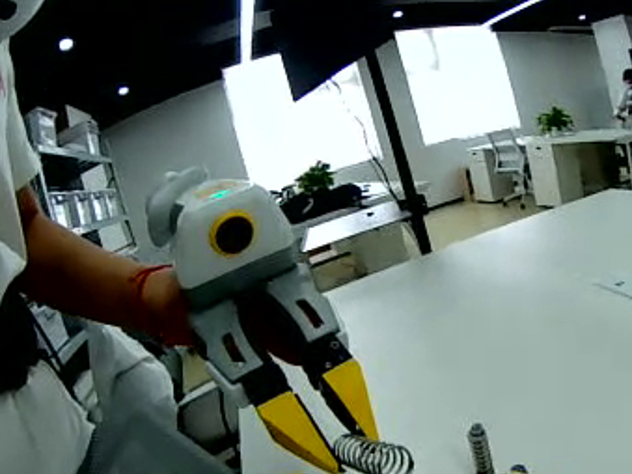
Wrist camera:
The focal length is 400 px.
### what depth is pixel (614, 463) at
20.9 cm from the camera.

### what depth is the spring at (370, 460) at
14.3 cm from the camera.

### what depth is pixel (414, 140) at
492.1 cm from the camera.

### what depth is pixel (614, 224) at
70.7 cm from the camera.

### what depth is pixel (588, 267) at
55.6 cm from the camera.

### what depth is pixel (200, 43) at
395.1 cm from the camera.

